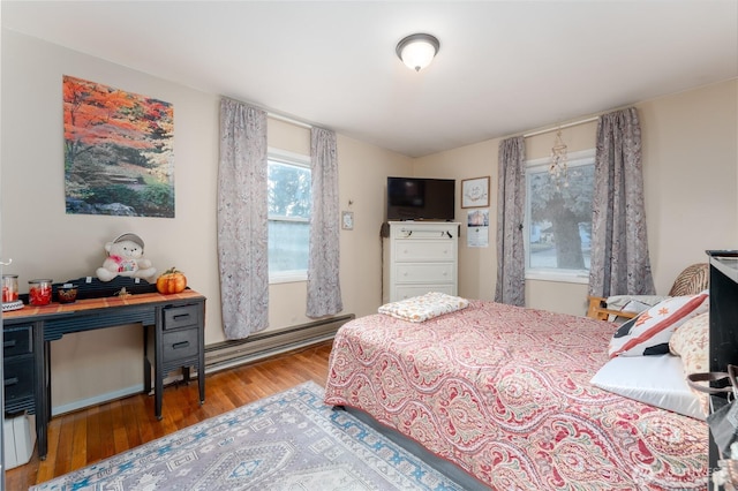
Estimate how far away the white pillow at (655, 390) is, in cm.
104.9
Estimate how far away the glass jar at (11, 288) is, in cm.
174.8
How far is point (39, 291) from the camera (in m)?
1.827
